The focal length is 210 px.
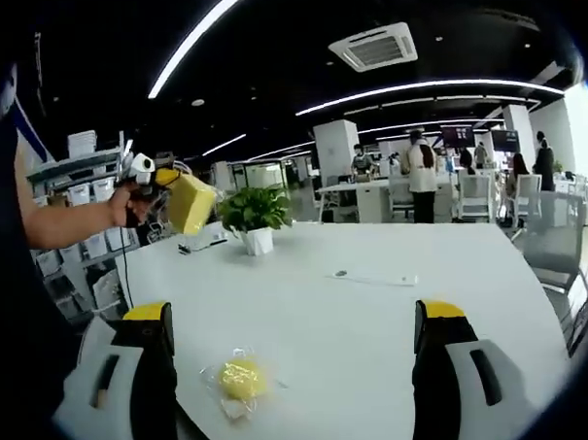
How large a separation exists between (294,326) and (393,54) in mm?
2780

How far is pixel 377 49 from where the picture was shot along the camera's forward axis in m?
1.551

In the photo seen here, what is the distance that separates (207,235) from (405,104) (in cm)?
545.9

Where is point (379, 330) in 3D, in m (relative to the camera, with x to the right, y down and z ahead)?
(0.183, 0.240, 0.367)

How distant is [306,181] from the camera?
5991mm

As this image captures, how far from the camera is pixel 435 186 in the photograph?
2162mm

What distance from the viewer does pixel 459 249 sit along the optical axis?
0.582 m

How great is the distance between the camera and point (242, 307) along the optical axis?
542mm

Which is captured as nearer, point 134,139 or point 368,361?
point 368,361

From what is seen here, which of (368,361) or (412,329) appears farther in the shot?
(412,329)

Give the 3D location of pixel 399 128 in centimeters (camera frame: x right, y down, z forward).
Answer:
(336.7, -288.1, 540.6)

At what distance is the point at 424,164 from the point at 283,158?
4425 millimetres

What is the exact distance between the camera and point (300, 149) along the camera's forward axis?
5.883 m

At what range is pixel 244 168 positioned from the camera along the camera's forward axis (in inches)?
224.32

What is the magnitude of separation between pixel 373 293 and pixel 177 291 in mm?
682

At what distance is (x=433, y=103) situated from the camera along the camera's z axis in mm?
3866

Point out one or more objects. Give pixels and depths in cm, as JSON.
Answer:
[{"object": "yellow block", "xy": [190, 201], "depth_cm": 29.1}]
